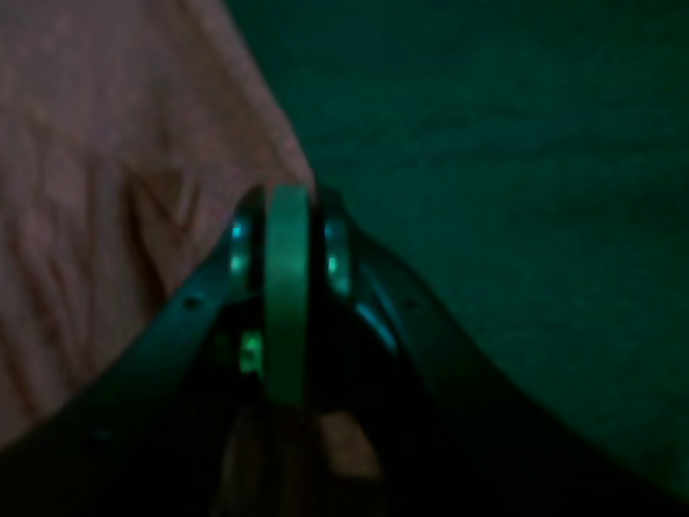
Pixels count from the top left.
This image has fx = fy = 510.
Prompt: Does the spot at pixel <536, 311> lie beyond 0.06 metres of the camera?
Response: yes

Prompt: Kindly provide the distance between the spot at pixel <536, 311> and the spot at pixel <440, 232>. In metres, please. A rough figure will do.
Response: 0.03 metres

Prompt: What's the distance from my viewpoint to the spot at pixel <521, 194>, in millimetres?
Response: 129 millimetres

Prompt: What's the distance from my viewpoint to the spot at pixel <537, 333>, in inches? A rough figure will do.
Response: 5 inches

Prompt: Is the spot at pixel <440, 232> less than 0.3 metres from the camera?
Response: yes

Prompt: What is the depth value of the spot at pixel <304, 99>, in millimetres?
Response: 136 millimetres

